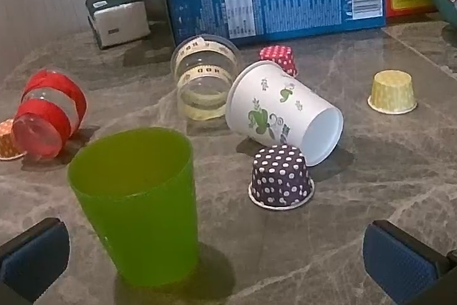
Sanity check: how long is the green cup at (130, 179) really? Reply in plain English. The estimate for the length of the green cup at (130, 179) is 98mm.
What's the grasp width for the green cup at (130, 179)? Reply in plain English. To fit around the green cup at (130, 179), the fingers should spread 63mm.
